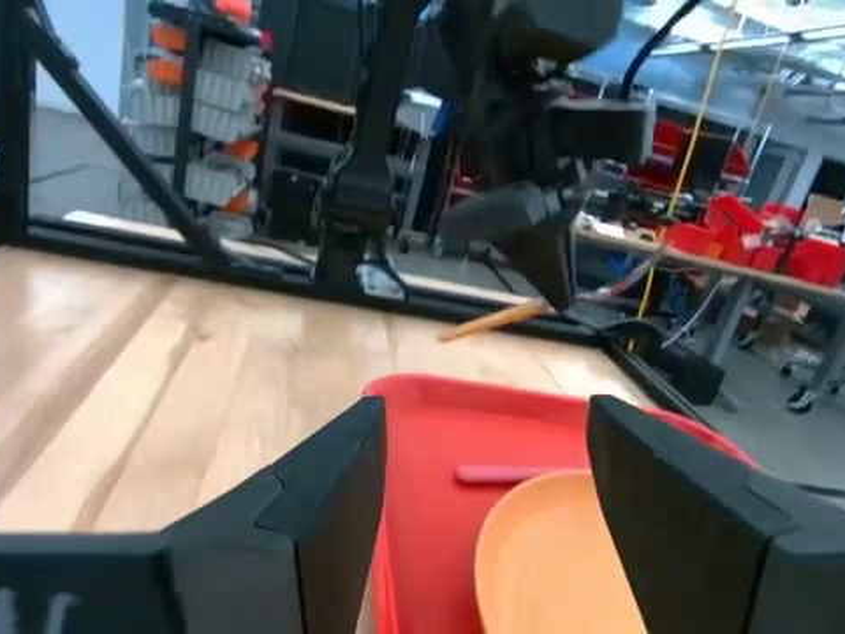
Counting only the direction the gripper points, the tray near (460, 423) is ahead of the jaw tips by 32 centimeters.
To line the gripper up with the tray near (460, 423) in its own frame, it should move 1 centimeter to the right and 19 centimeters down.
